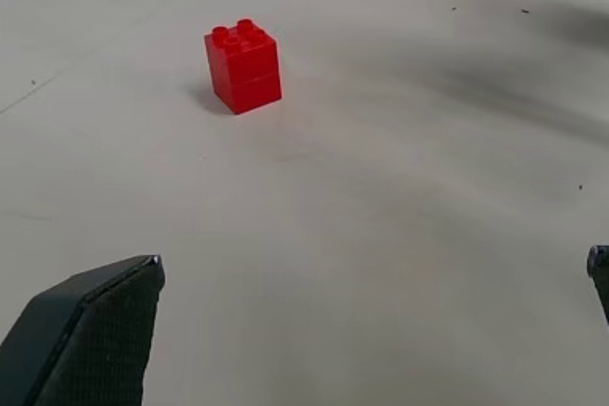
Prompt: need width of the red cube at (244,51)
I need it in mm.
Response: Roughly 38 mm

Prompt: Please tell me the depth of the red cube at (244,51) as seen from the camera. I need it in mm.
Response: Roughly 327 mm

